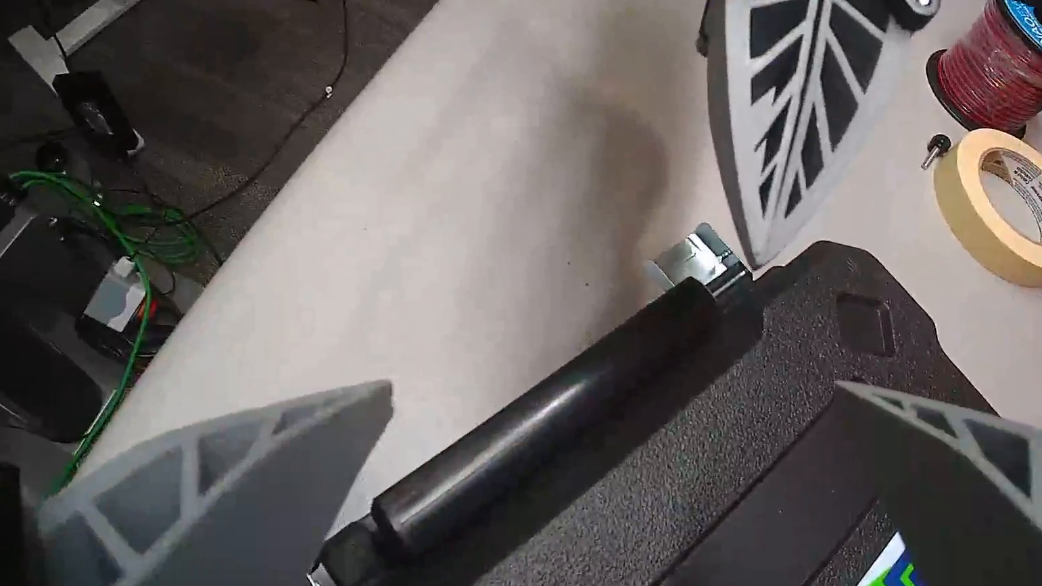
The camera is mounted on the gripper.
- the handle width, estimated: 0.02 meters
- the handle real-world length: 0.11 meters
